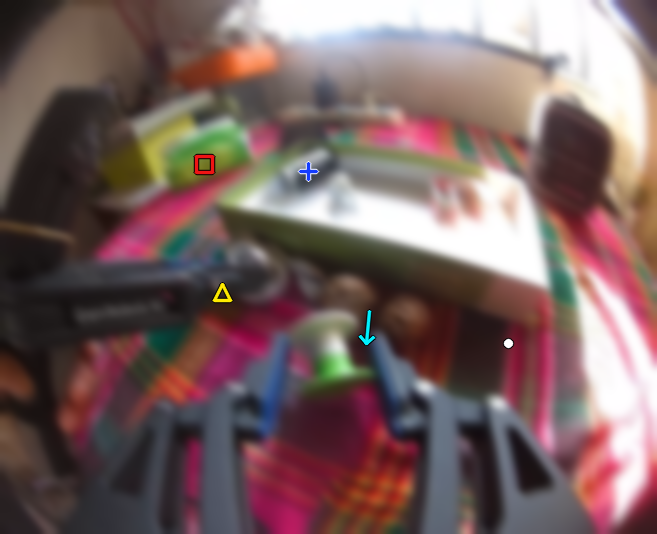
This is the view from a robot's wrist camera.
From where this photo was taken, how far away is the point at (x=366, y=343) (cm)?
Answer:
About 13.8 cm
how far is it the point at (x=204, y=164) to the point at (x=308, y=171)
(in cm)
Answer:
About 17.6 cm
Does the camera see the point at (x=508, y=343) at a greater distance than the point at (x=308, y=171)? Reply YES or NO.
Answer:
NO
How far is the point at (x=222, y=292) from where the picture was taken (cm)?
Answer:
About 12.3 cm
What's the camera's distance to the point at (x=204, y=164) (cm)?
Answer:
About 30.5 cm
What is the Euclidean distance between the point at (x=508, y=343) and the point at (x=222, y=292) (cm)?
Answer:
About 16.8 cm
